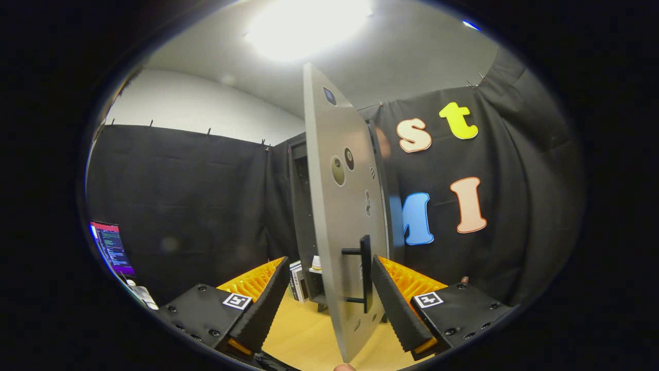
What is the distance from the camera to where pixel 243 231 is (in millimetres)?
1041

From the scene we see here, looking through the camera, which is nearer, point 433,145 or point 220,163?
point 433,145

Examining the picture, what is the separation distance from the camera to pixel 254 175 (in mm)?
1223

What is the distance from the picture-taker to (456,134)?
645 mm

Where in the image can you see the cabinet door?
(339, 206)

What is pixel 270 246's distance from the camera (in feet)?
3.87

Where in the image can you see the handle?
(364, 273)

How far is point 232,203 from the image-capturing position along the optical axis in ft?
3.38

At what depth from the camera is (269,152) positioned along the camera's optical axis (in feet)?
4.42

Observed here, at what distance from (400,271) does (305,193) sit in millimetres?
632

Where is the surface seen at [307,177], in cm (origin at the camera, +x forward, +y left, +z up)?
(74.5, 12.0, 7.6)

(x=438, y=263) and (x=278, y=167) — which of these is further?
(x=278, y=167)

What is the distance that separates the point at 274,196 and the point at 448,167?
3.793 feet

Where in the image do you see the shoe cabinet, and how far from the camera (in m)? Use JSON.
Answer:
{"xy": [301, 206], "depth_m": 0.679}

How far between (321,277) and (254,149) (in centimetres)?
122.5

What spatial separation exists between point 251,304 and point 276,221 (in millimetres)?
1204

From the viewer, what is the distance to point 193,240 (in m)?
0.73

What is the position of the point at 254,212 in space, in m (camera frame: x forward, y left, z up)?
(1.156, 0.593, -0.169)

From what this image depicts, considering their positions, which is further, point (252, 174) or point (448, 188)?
point (252, 174)

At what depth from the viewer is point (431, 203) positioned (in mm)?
708
